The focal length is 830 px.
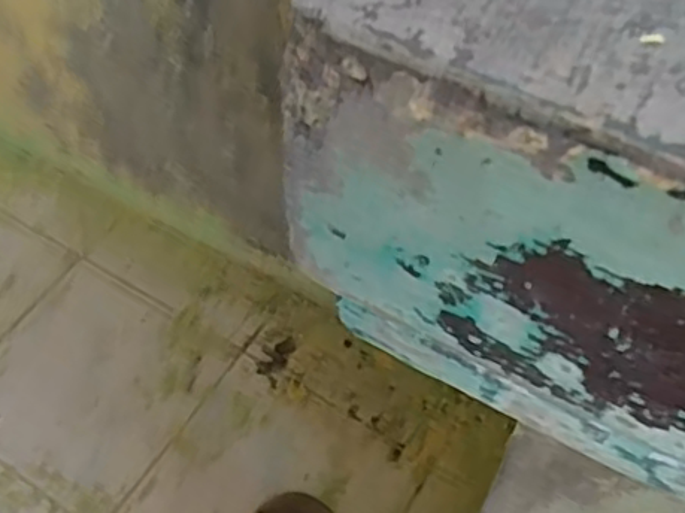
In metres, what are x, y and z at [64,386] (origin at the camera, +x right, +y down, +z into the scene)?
(-0.380, 0.179, 1.122)

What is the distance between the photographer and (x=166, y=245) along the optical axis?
4.119ft

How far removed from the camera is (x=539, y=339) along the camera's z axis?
0.150 metres

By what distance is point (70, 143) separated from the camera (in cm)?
127.5

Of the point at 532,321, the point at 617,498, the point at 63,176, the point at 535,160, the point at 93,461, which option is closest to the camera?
the point at 535,160

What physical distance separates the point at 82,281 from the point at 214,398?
0.299 m

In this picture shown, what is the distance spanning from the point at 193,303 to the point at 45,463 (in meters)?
0.300

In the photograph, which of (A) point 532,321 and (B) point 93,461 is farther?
(B) point 93,461

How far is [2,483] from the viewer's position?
3.410 ft

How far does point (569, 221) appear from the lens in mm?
126

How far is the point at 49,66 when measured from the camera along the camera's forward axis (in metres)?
1.173

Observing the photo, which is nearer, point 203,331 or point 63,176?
point 203,331

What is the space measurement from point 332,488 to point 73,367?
39.9 cm

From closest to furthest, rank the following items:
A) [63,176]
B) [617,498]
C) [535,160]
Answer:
[535,160]
[617,498]
[63,176]

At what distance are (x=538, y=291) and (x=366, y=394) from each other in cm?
98.0

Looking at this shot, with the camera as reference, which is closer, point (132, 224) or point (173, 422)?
point (173, 422)

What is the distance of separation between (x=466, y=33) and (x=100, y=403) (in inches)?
41.97

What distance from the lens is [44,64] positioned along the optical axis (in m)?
1.175

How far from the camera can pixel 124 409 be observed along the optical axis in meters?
1.099

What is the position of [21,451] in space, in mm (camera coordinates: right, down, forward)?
(-419, 255, 1066)

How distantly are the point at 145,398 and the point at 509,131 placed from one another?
1.053 m

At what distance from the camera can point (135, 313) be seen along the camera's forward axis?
3.941 feet

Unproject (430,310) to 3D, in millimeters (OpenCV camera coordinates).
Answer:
(17, 11, 163)
